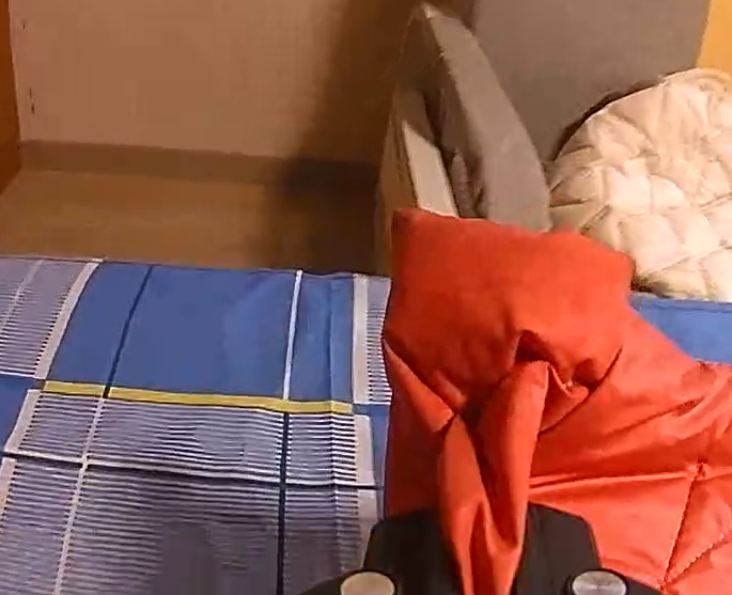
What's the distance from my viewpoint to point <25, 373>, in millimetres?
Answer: Depth: 310 millimetres.
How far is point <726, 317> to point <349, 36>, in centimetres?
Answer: 101 centimetres
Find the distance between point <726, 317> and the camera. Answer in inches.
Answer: Looks like 16 inches.
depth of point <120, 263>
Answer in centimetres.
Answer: Around 38 centimetres.
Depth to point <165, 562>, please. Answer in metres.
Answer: 0.24 metres from the camera.
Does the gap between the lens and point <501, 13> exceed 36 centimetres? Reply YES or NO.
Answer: YES
